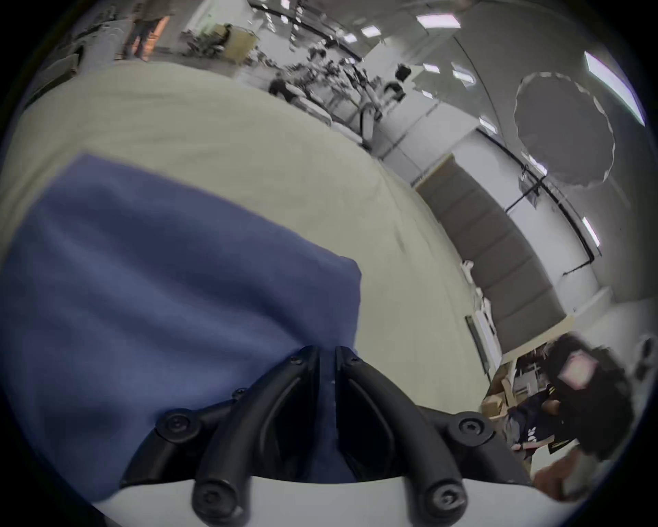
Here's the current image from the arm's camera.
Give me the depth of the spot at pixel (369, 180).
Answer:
549 millimeters
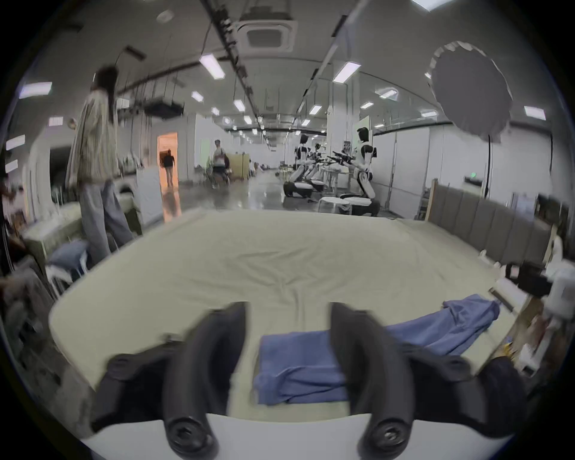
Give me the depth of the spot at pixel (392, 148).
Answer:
3019 millimeters
